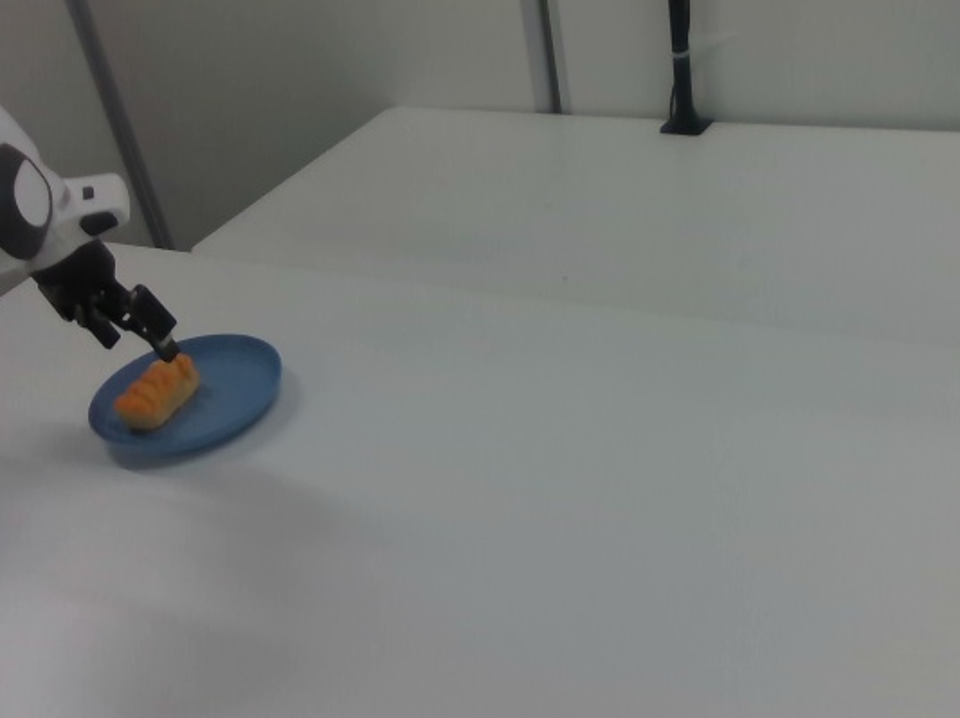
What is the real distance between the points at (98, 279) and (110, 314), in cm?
4.7
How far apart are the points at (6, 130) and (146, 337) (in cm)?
25.7
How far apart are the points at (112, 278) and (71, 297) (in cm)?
4.4
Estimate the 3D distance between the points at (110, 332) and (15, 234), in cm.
30.6
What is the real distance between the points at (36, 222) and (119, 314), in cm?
20.1
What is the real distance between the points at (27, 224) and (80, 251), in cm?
14.6
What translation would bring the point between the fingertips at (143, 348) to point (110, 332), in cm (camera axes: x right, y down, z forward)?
-4.1, -1.8, 1.1
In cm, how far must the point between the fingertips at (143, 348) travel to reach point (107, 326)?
4.9
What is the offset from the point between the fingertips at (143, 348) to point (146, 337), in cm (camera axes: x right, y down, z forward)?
2.8, -1.1, -6.2
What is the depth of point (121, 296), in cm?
112.3
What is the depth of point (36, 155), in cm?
102.5
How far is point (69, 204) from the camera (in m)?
1.057
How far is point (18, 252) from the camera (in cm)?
94.6
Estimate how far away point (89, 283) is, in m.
1.101
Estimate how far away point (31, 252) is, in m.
0.963
